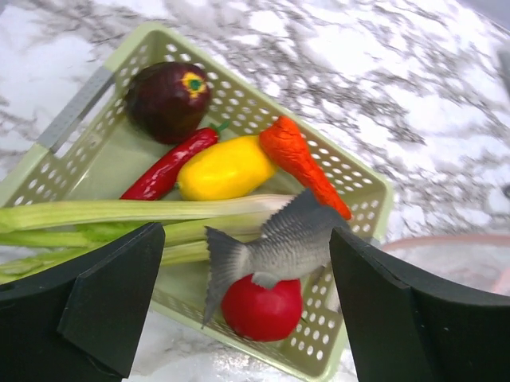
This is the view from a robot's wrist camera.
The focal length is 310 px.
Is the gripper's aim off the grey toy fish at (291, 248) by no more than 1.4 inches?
no
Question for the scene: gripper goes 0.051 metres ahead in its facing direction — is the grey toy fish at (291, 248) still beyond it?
no
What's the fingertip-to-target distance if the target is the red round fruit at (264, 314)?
Looks like 14.0 centimetres.
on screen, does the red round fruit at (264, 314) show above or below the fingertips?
The red round fruit at (264, 314) appears below the fingertips in the frame.
